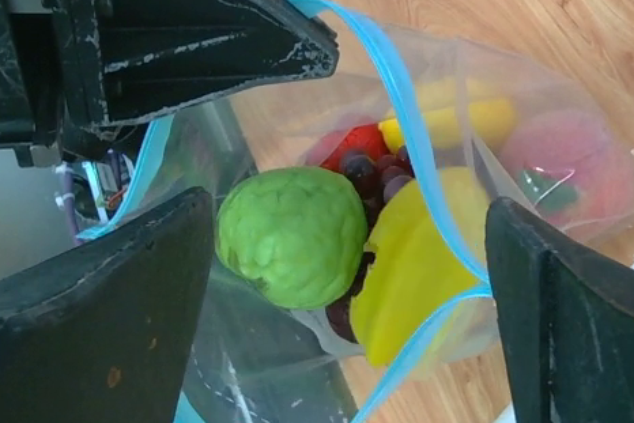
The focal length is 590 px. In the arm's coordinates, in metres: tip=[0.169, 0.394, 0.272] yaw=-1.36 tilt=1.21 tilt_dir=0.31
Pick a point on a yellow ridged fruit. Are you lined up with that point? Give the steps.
Yellow ridged fruit: pixel (412, 267)
Where the gripper would land if lowered vertically: (435, 255)
Error right in the image ≈ -0.011 m
Error up in the image ≈ -0.004 m
Image right, in the arm's axes = (cos(yaw), sin(yaw)) = (cos(-1.36), sin(-1.36)) = (0.209, -0.978)
Image up, in the arm's axes = (-sin(yaw), cos(yaw)) = (0.978, 0.209)
Move = error right × image right + error up × image up = -0.011 × (0.209, -0.978) + (-0.004) × (0.978, 0.209) = (-0.006, 0.010) m
Goal = tip + move = (0.169, 0.394) + (-0.006, 0.010) = (0.163, 0.404) m
Distance to move = √((-0.006)² + 0.010²) = 0.012 m
Lined up (within 0.02 m)? 0.012 < 0.02, so yes
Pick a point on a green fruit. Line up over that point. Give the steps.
Green fruit: pixel (294, 235)
Where the gripper would land if lowered vertically: (435, 255)
Error right in the image ≈ -0.061 m
Error up in the image ≈ 0.010 m
Image right, in the arm's axes = (cos(yaw), sin(yaw)) = (cos(-1.36), sin(-1.36)) = (0.209, -0.978)
Image up, in the arm's axes = (-sin(yaw), cos(yaw)) = (0.978, 0.209)
Move = error right × image right + error up × image up = -0.061 × (0.209, -0.978) + 0.010 × (0.978, 0.209) = (-0.003, 0.062) m
Goal = tip + move = (0.169, 0.394) + (-0.003, 0.062) = (0.166, 0.456) m
Distance to move = √((-0.003)² + 0.062²) = 0.062 m
Lined up to begin with (within 0.02 m)? 0.062 ≥ 0.02, so no
